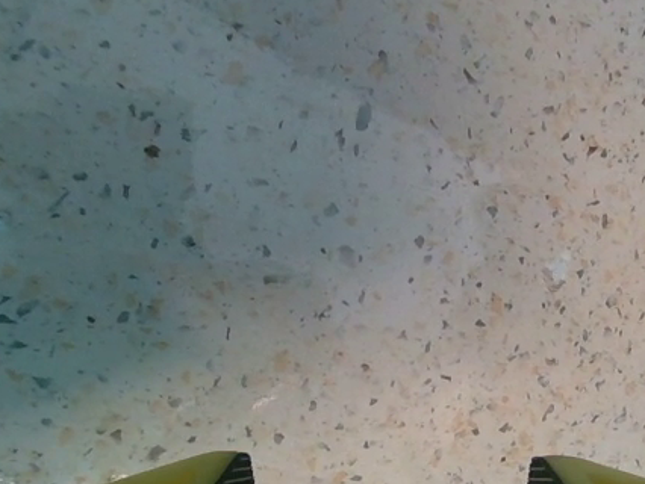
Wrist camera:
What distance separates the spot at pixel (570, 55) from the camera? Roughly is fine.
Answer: Approx. 14 cm.
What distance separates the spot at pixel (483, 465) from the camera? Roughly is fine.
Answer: Approx. 14 cm.
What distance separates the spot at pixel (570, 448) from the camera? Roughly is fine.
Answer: Approx. 15 cm.
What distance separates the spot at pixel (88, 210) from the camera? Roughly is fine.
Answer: Approx. 11 cm.
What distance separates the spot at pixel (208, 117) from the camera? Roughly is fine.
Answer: Approx. 11 cm.
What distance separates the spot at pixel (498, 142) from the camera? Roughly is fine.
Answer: Approx. 13 cm.
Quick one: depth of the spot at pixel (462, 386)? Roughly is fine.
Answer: Approx. 14 cm.
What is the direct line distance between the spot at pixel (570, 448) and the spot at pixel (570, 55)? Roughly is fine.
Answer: Approx. 10 cm.
